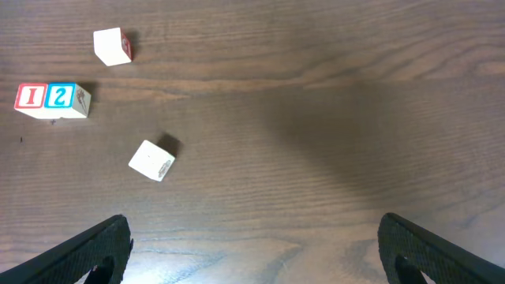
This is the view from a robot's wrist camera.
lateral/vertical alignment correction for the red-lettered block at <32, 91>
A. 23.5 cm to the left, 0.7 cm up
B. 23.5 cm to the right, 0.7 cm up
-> A
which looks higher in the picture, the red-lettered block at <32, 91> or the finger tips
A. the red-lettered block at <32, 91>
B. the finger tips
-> A
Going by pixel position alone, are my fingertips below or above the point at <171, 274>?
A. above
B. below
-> A
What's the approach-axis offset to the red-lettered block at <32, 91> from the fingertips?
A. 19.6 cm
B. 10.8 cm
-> A
